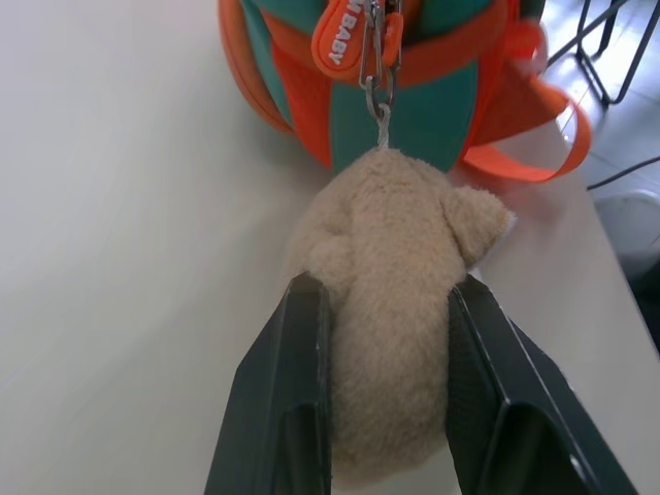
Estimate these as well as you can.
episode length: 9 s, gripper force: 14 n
(1) Please compare the surface at (419, 289) and the surface at (498, 157) and say which is nearer to the camera.
Solution: The surface at (419, 289)
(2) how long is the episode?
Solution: 9 s
(3) Which is nearer to us in this shot, the point near (398, 309) or the surface at (266, 22)?
Solution: The point near (398, 309)
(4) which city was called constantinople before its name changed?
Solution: istanbul
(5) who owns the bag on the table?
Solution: can't tell who owns it just from the photo.
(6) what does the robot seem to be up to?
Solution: it looks like it's grabbing or pulling the plush charm attached to the bag's zipper.
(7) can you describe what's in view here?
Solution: a fuzzy tan plush toy sits between two dark gripper fingers over a pale tabletop. it hangs by a short cord from the zipper of a green and orange-red bag. past the table edge there's a grey floor with some dark metal legs and a cable.
